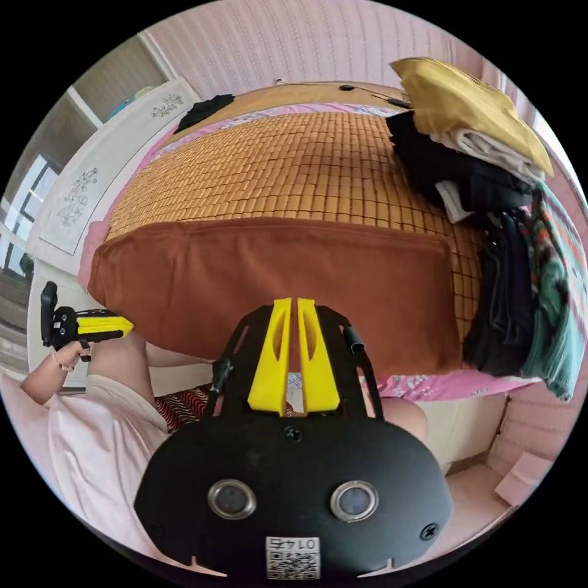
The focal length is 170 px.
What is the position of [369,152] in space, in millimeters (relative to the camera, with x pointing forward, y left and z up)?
(339, -202, 401)

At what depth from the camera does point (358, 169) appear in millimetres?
325

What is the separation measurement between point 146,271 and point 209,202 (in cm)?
24.8

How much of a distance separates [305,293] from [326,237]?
4.00 inches

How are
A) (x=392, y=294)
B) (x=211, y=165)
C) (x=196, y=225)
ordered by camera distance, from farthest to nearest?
(x=211, y=165) → (x=196, y=225) → (x=392, y=294)

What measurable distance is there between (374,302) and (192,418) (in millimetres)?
515

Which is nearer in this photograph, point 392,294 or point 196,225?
point 392,294

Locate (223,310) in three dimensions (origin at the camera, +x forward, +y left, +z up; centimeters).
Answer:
(28.6, 12.8, -1.9)

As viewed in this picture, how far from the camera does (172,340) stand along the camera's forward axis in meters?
0.295

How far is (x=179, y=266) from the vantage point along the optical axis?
31.9 cm

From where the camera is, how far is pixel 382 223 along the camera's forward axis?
0.277m

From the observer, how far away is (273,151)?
0.397 m

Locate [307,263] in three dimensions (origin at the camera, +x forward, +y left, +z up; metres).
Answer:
(0.281, -0.020, 0.060)

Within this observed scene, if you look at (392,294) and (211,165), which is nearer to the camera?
(392,294)

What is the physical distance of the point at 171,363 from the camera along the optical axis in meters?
0.540

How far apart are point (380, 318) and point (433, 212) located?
0.876 feet

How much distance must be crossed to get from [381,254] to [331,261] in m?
0.087

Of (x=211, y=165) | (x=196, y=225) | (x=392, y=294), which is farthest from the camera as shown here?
(x=211, y=165)

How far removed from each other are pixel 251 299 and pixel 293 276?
0.259 feet

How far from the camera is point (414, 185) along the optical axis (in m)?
0.267

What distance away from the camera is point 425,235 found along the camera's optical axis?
0.250m

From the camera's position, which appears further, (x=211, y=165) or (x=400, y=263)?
(x=211, y=165)

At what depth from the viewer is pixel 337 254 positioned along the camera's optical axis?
0.274 m
